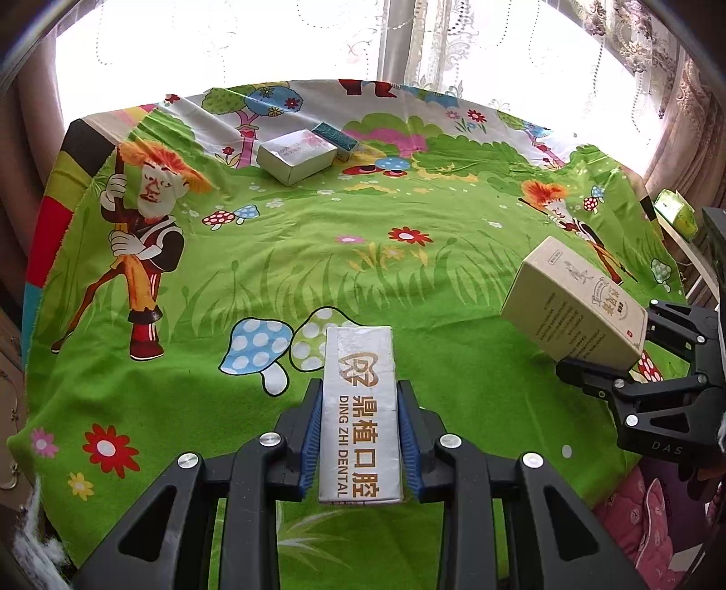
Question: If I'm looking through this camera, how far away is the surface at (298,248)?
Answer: Approx. 23.1 cm

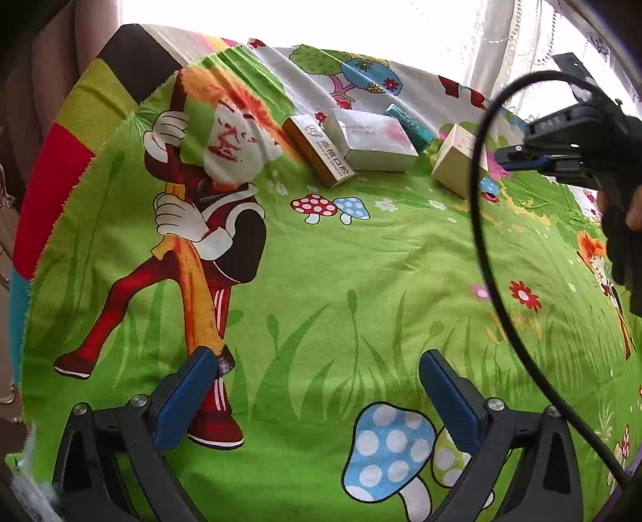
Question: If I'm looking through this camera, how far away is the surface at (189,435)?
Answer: Approx. 7.8 cm

